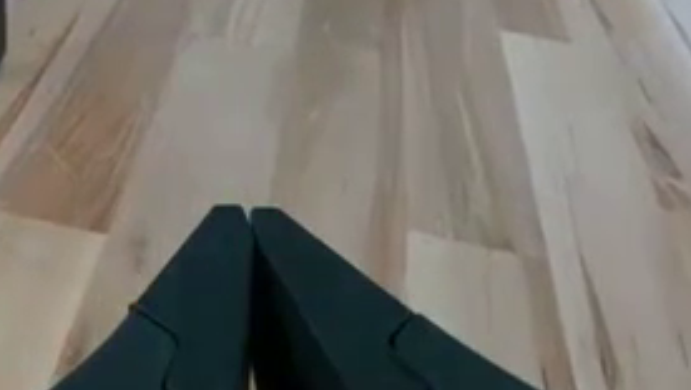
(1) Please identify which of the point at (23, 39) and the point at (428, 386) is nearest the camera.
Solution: Checking the point at (23, 39) against the point at (428, 386), the one with less depth is the point at (428, 386).
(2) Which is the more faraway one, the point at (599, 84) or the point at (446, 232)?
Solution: Comparing how far the point at (599, 84) and the point at (446, 232) are from the camera, the farther is the point at (599, 84).
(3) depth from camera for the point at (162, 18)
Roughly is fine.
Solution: The point at (162, 18) is at a depth of 32 centimetres.
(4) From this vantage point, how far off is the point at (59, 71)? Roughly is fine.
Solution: The estimated depth of the point at (59, 71) from the camera is 28 centimetres.
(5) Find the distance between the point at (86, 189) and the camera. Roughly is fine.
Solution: The point at (86, 189) is at a depth of 24 centimetres.
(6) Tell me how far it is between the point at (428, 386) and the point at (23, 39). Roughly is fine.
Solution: The straight-line distance between the point at (428, 386) and the point at (23, 39) is 27 centimetres.
